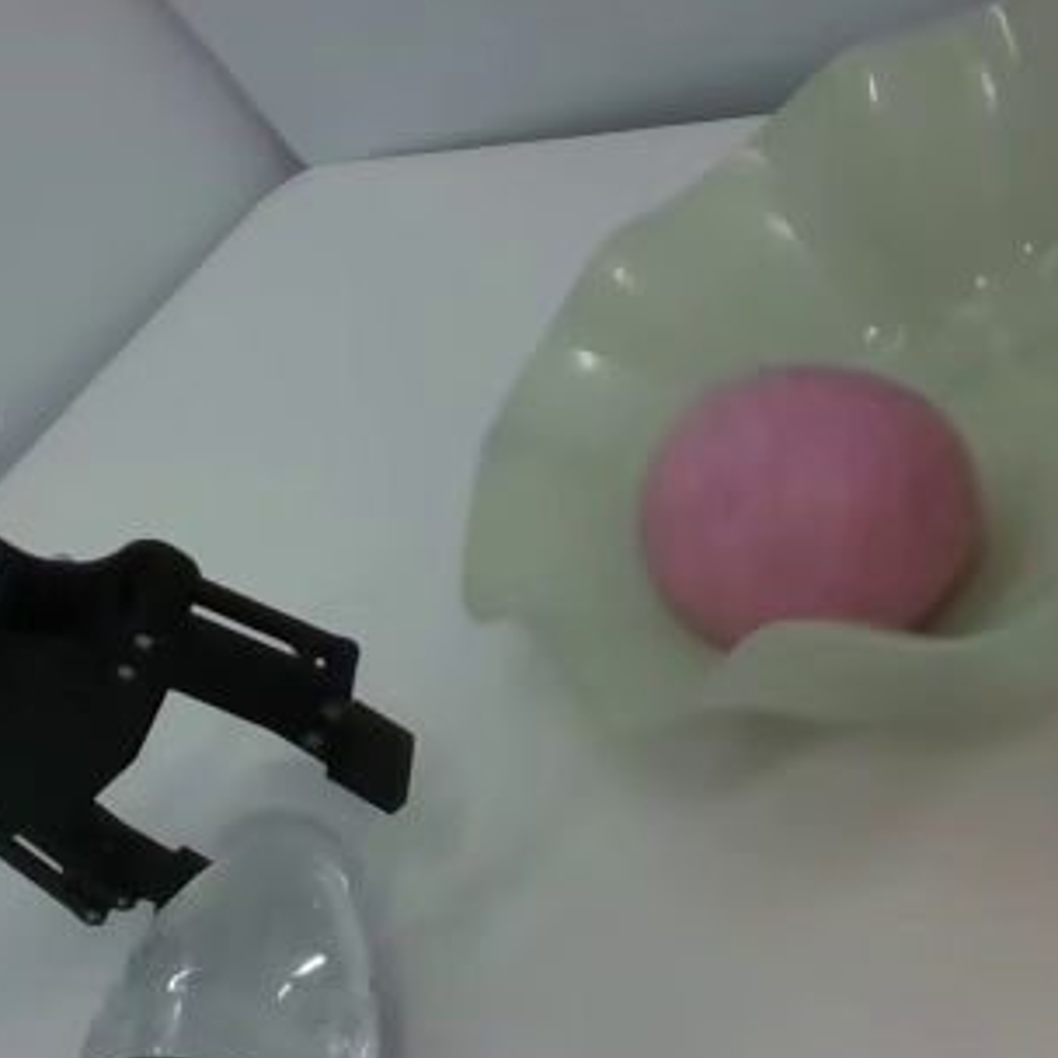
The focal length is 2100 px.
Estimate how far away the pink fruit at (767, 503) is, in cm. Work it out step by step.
Physical span ~ 6.4 cm
Edges: (643, 514), (976, 487)
Span in the image = sqrt((976 - 643)**2 + (514 - 487)**2) = 334 px
Distance = focal length * physical span / span in the image = 2100 * 6.4 / 334 = 40.2 cm
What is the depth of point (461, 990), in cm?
44.8
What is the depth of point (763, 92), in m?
0.66
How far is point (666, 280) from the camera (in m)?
0.51
